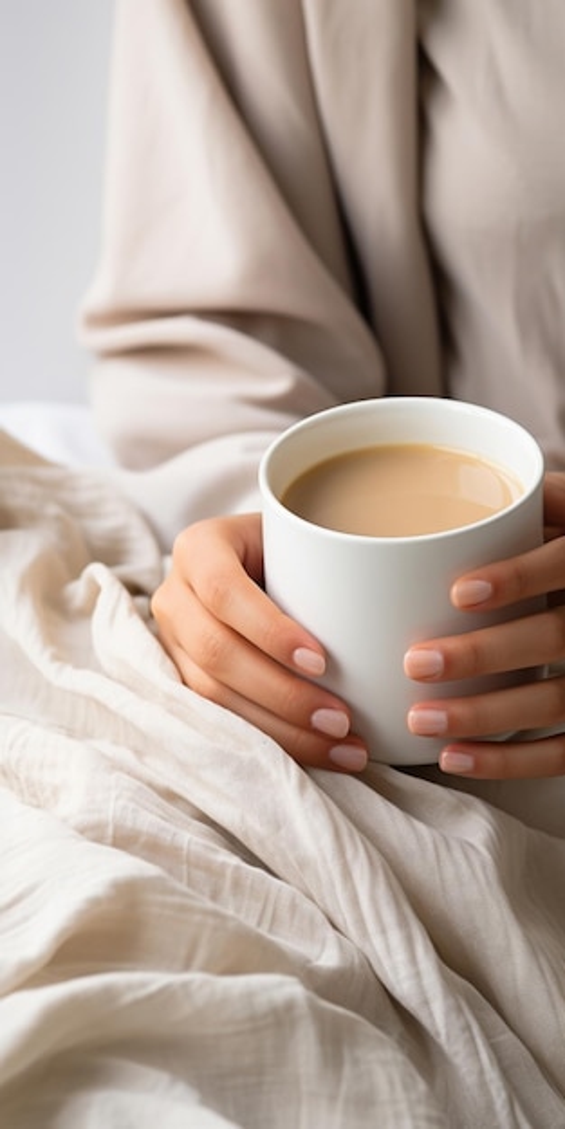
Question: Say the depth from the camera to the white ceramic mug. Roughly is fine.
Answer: 651 mm

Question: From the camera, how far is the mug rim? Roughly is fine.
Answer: 713 mm

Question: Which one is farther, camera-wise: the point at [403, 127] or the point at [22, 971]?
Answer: The point at [403, 127]

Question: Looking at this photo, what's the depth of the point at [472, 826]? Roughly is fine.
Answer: 705 mm

